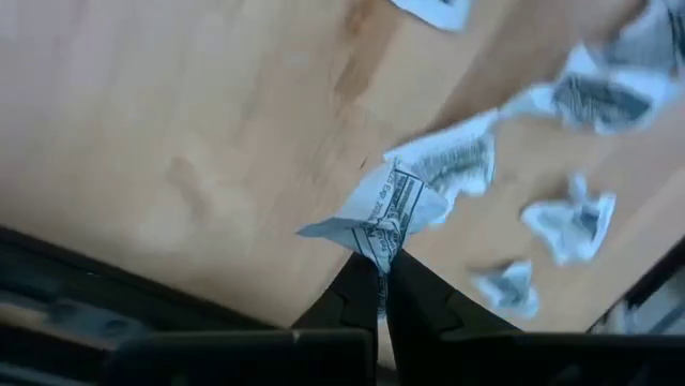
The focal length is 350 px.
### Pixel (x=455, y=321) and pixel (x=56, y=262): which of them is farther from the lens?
Pixel (x=56, y=262).

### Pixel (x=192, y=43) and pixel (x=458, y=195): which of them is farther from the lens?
Pixel (x=458, y=195).

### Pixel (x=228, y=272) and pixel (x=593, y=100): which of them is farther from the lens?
Pixel (x=228, y=272).

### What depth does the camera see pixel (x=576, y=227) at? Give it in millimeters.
182 mm.

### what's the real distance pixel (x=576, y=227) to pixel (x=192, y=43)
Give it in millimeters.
202 mm.

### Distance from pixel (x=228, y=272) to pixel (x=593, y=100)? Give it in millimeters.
182 mm.

